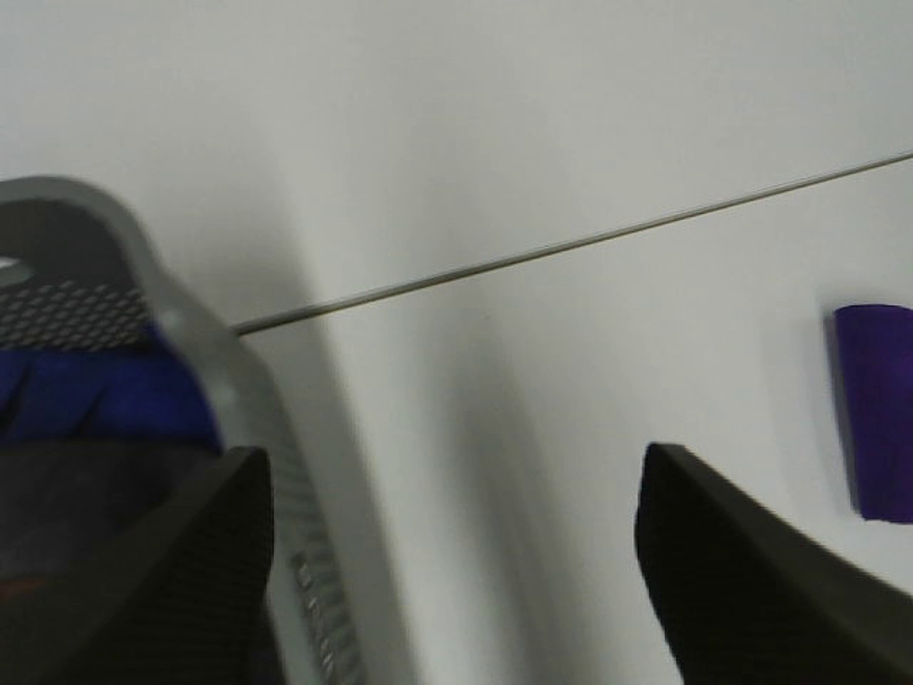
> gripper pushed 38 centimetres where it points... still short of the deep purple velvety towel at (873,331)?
no
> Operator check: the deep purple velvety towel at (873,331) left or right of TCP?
right
